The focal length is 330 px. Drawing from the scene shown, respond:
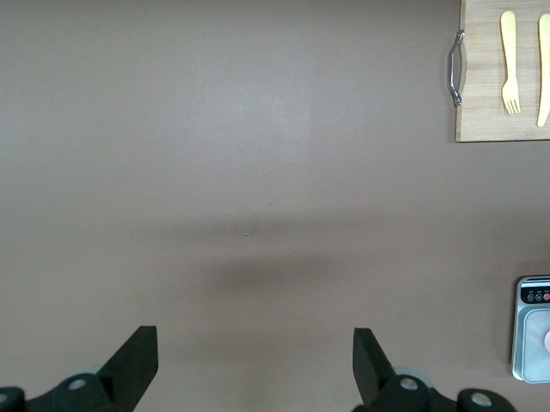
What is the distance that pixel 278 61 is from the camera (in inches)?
21.16

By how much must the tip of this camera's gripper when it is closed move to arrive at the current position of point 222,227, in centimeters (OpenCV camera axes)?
(-8.6, -3.2, 41.4)

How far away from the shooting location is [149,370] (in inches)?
5.60

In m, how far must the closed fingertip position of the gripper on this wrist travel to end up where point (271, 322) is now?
0.468

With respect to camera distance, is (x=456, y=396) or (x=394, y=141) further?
(x=456, y=396)

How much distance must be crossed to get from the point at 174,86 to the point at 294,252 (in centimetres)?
34.4

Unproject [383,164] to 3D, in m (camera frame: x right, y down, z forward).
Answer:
(0.182, -0.078, 0.570)

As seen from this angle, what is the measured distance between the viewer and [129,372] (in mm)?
122

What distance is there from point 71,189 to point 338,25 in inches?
20.39

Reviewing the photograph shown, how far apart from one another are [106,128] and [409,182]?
1.706 ft

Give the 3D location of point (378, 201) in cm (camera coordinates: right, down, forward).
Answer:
(17.6, -1.5, 58.0)

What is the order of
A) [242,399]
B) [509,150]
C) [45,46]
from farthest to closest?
[242,399], [509,150], [45,46]

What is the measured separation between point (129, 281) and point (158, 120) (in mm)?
285

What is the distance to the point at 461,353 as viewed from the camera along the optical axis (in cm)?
63.2

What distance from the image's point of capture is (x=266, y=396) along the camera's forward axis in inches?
24.93

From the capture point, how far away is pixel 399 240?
1.945ft

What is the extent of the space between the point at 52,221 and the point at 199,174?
0.267m

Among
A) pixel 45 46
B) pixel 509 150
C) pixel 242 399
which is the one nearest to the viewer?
pixel 45 46

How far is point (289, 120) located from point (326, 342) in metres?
0.409

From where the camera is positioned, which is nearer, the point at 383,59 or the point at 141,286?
the point at 383,59

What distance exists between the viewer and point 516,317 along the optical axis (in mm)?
609

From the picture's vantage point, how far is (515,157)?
57.6cm

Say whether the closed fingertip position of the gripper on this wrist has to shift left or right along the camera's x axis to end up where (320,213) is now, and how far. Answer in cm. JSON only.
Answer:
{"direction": "right", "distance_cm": 8.4}

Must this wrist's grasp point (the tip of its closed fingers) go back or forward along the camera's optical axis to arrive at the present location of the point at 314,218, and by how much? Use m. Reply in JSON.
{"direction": "forward", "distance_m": 0.417}

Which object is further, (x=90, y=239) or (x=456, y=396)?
(x=456, y=396)

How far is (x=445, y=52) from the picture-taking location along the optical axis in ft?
1.785

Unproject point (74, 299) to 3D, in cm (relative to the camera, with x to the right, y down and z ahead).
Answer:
(-36.4, 16.0, 59.1)
